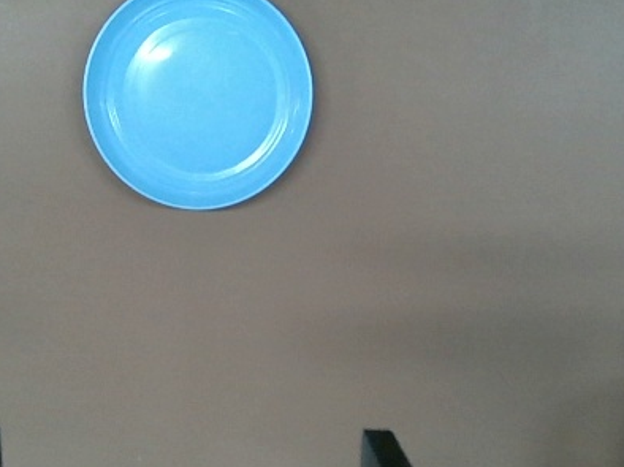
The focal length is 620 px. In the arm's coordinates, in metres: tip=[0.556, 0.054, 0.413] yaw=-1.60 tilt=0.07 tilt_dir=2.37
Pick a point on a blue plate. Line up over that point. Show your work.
Blue plate: at (200, 91)
Where the gripper would land: (233, 209)
Gap right in the image ≈ -0.028 m
Gap up in the image ≈ 0.108 m
Image right, in the arm's axes = (cos(yaw), sin(yaw)) = (cos(-1.60), sin(-1.60)) = (-0.029, -1.000)
Image up, in the arm's axes = (-sin(yaw), cos(yaw)) = (1.000, -0.029)
Move = gap right * image right + gap up * image up = -0.028 * (-0.029, -1.000) + 0.108 * (1.000, -0.029) = (0.109, 0.025) m
Goal = tip + move = (0.556, 0.054) + (0.109, 0.025) = (0.665, 0.079) m
Length of the move = sqrt(0.109^2 + 0.025^2) = 0.112 m
Already lined up (within 0.02 m)? 0.112 >= 0.02, so no
